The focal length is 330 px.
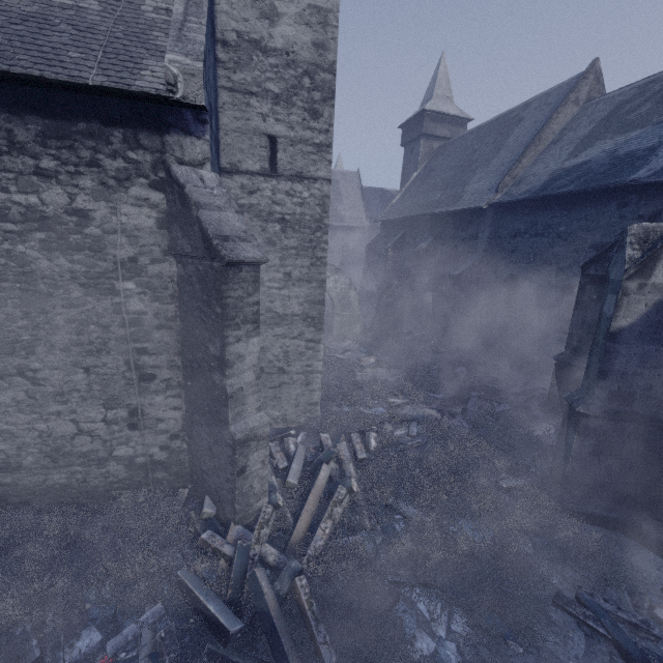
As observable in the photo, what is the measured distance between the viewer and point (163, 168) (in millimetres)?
5027

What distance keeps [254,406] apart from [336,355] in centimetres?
993

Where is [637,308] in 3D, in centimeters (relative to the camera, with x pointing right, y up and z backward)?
(516, 39, -559)

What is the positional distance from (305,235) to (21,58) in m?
5.23

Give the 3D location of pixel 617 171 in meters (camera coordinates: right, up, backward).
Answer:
(9.13, 5.10, -10.56)

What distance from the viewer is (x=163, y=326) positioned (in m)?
5.61

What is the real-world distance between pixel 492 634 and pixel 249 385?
15.0 ft

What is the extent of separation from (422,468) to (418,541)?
190 cm

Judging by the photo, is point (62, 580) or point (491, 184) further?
point (491, 184)

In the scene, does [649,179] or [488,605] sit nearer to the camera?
[488,605]

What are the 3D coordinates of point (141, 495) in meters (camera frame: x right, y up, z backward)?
(-3.49, -3.01, -6.08)

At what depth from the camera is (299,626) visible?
14.2 ft

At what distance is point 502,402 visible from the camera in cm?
1078

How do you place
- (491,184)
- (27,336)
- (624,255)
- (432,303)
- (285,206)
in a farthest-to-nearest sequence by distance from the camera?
1. (432,303)
2. (491,184)
3. (285,206)
4. (624,255)
5. (27,336)

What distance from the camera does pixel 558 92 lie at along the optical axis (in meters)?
16.1

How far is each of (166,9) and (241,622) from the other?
8962 millimetres

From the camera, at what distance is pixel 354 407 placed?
9953 mm

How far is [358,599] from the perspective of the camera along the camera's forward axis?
4535 millimetres

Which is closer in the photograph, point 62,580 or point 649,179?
point 62,580

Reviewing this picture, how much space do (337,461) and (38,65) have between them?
318 inches

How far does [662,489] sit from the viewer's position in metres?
5.78

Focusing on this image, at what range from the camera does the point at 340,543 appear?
18.4 feet

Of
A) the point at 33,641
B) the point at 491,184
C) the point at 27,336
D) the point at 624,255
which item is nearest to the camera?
the point at 33,641
